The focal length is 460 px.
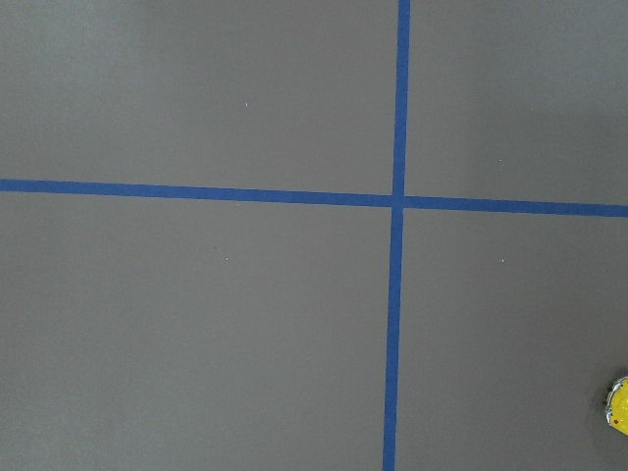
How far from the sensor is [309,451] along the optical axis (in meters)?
0.369

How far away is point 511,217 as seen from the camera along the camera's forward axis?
372mm

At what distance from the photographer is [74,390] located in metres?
0.368

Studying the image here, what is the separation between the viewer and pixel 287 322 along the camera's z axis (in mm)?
370

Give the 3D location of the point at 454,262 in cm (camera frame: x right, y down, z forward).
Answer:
(11.5, 2.0, 37.1)

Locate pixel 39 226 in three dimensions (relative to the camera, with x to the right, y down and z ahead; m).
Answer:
(-0.223, -0.009, 0.369)

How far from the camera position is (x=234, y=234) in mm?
370

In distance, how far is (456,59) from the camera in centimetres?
37.3

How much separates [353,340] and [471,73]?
0.239 meters

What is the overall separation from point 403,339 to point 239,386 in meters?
0.138

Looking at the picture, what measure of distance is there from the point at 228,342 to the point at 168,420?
0.259 ft

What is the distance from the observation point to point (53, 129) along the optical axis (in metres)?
0.370

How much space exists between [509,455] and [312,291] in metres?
0.209

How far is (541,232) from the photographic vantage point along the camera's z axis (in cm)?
37.2

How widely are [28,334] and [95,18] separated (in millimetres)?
263

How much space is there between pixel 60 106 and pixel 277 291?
0.764 ft

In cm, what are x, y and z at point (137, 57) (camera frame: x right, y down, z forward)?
(-14.4, -14.7, 37.2)

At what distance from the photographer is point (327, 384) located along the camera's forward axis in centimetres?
36.9
